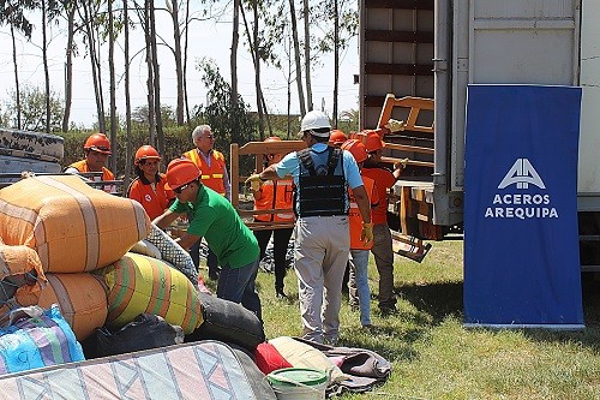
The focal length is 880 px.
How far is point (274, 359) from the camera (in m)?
5.516
